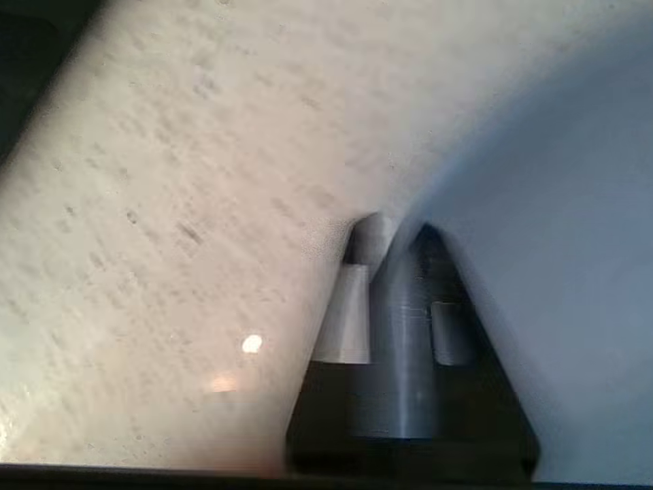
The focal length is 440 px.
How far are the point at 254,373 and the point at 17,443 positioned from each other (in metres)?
0.090

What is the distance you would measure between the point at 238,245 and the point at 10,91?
0.224 ft

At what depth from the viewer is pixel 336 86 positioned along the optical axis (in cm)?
11.9

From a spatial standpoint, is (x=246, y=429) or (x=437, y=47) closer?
(x=437, y=47)

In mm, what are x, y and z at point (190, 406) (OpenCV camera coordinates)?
(-51, 60, 167)

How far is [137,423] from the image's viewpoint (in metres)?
0.167

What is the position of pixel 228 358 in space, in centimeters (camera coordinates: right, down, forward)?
(-3.4, 4.1, 15.9)

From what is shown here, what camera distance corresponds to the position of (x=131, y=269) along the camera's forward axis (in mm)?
138

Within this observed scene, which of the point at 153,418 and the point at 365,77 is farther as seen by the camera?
the point at 153,418

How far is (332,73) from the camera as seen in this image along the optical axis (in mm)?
118

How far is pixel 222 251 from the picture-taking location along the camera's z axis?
0.457 feet

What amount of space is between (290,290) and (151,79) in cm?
7.4

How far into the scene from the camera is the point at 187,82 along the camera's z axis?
115 millimetres

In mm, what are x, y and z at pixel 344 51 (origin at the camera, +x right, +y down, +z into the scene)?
(5, -50, 115)

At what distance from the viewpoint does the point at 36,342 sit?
14.6 cm

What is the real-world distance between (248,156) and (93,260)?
0.188 feet

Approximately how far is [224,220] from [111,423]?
0.307 ft

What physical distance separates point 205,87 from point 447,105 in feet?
0.210

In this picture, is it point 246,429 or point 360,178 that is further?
point 246,429

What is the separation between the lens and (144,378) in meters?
0.158

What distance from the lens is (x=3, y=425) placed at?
0.523 ft
